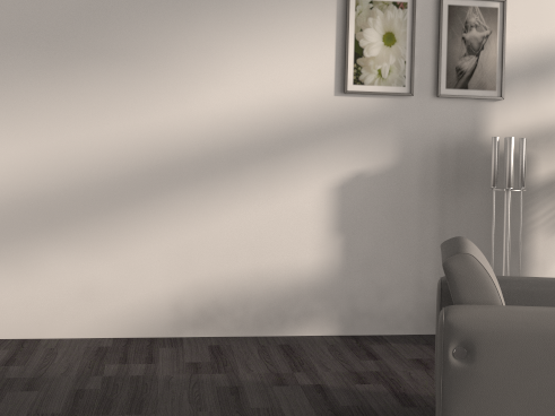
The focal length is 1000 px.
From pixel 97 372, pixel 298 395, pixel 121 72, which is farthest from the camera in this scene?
pixel 121 72

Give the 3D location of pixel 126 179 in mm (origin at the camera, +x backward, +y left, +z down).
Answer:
(-5447, 801, -158)

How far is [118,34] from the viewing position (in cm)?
539

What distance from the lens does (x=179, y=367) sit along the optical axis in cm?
478

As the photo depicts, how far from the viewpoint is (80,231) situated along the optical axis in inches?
214

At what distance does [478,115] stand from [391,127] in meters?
0.51

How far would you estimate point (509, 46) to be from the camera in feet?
18.5

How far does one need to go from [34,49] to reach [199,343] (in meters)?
1.77

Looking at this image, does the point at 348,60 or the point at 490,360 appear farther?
the point at 348,60

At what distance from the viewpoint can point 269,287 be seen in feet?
18.3

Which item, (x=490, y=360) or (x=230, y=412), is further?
(x=230, y=412)

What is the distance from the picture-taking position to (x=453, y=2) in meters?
5.56

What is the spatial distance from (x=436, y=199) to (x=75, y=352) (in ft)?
6.89

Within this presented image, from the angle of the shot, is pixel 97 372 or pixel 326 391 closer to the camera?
pixel 326 391

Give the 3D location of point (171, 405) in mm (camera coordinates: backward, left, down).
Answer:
(-4113, 416, 781)

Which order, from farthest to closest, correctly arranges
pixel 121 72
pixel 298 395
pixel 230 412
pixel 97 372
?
pixel 121 72 > pixel 97 372 > pixel 298 395 > pixel 230 412

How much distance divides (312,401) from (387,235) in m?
1.65

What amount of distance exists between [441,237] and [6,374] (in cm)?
242

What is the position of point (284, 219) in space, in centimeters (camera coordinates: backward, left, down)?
(-555, -4, 6)

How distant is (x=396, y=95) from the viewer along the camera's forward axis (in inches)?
220

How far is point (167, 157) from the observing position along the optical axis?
546cm

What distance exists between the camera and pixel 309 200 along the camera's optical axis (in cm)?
556

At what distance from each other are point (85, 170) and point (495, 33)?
2396mm
